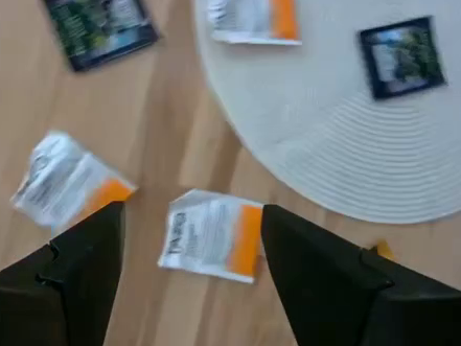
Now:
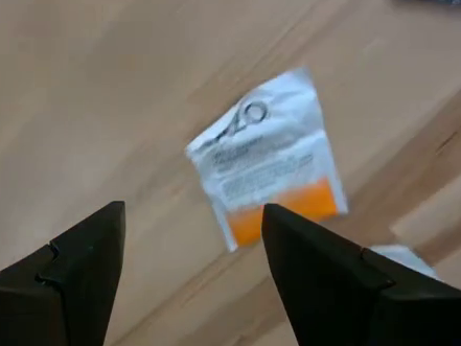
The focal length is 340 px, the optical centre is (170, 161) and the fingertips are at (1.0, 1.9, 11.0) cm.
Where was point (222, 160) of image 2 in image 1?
[38, 199]
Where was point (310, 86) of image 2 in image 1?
[63, 134]
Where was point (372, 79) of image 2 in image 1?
[95, 113]
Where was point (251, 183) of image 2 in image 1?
[65, 203]
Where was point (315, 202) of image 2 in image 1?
[112, 193]
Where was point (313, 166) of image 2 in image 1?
[95, 174]
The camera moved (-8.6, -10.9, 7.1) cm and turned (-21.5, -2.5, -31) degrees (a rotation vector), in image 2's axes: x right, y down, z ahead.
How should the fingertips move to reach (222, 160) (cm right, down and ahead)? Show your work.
In image 1: (38, 199)
Lens distortion: small
Corrected for the turn = (38, 199) rotated by (21.5, 2.5, 31) degrees = (80, 1)
Disparity in y = 1 − 160 = -159 px
Pixels from centre = 1 − 161 = -160 px
Depth = (focal length × move down − pixels from centre × move ahead) / disparity = (340 × (-10.9) − (-160) × 7.1) / (-159) = (-3706 − (-1136)) / (-159) = -2570 / (-159) = 16.2 cm
Right of the camera = (x − centre x) × depth / focal length = (222 − 170) × 16.2 / 340 = 2.5 cm
Down from the camera = (y − centre y) × depth / focal length = (160 − 161) × 16.2 / 340 = 0.0 cm
From the fingertips = (right, down, depth) − fingertips = (2.5, 0.0, 16.2) − (1.0, 1.9, 11.0) = (1.5, -1.9, 5.2) cm
Between the fingers? no
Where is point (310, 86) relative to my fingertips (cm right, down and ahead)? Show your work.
In image 1: (63, 134)
Lens distortion: small
Corrected for the turn = (63, 134) rotated by (21.5, 2.5, 31) degrees = (135, -55)
Disparity in x = 135 − 310 = -175 px
Pixels from centre = 135 − 170 = -35 px
Depth = (focal length × move right − pixels from centre × move ahead) / disparity = (340 × (-8.6) − (-35) × 7.1) / (-175) = (-2924 − (-248.5)) / (-175) = -2675.5 / (-175) = 15.3 cm
Right of the camera = (x − centre x) × depth / focal length = (310 − 170) × 15.3 / 340 = 6.3 cm
Down from the camera = (y − centre y) × depth / focal length = (86 − 161) × 15.3 / 340 = -3.4 cm
From the fingertips = (right, down, depth) − fingertips = (6.3, -3.4, 15.3) − (1.0, 1.9, 11.0) = (5.3, -5.3, 4.3) cm
Between the fingers? no
